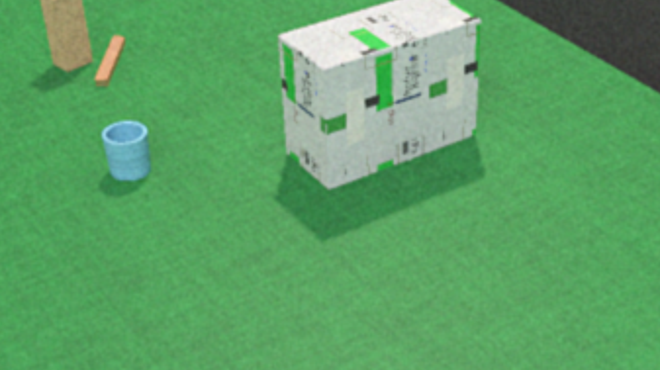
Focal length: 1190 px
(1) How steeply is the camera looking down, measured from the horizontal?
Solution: Approx. 34 deg
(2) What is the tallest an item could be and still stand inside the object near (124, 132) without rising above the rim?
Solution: Approx. 0.026 m
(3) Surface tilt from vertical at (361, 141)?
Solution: Approx. 0 deg
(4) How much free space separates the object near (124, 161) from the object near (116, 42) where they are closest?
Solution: Approx. 0.112 m
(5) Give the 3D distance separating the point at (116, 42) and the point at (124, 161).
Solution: Approx. 0.204 m
